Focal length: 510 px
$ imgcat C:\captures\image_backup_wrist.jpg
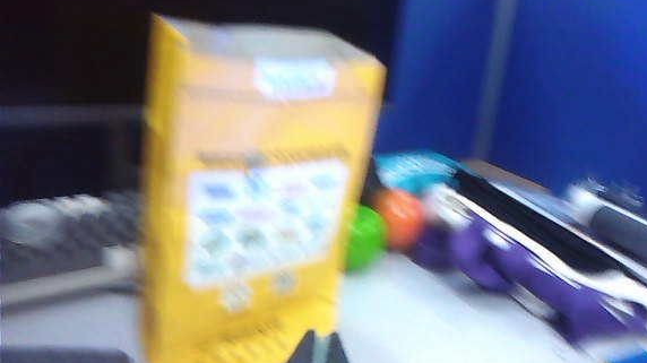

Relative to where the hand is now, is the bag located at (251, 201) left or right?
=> That's left.
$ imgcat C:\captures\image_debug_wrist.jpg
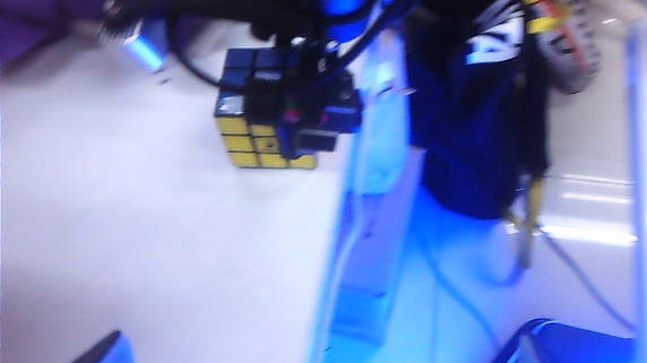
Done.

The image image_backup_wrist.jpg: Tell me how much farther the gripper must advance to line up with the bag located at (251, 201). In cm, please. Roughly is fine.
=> That'd be 23 cm.
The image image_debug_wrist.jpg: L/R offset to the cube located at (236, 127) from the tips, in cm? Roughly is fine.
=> Estimate: 7 cm left.
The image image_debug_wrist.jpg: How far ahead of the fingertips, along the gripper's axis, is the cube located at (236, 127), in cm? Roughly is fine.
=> Estimated 21 cm.
